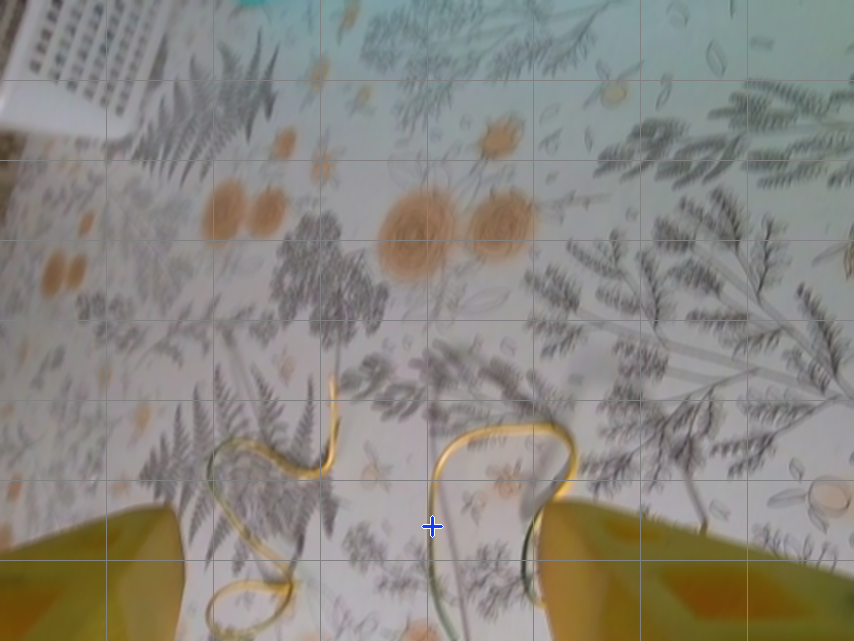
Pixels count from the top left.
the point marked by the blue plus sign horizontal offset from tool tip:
Right 2.8 centimeters.
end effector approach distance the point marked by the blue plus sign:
11.2 centimeters.
